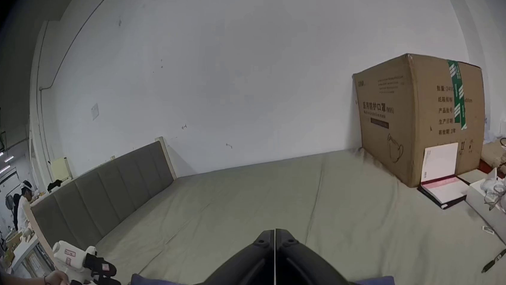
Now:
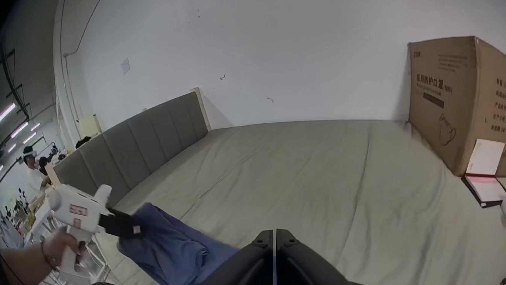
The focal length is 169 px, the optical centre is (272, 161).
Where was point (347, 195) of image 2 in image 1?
[299, 227]
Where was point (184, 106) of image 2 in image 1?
[150, 155]
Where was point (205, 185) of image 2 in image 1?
[171, 231]
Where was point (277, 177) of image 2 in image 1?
[235, 219]
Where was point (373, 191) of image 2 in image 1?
[324, 219]
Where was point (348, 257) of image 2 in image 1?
hidden
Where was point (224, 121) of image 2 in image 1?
[188, 169]
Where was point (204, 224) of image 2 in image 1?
[171, 267]
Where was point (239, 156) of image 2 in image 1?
[202, 202]
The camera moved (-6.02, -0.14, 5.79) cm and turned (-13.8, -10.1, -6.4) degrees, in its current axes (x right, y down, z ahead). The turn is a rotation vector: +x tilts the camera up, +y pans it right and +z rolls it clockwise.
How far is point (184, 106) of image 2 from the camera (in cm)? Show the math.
In image 1: (150, 155)
Lens distortion: too large to triangulate
Depth: about 109.1 cm
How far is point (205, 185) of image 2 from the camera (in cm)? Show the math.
In image 1: (171, 231)
Lens distortion: too large to triangulate
Depth: about 62.8 cm
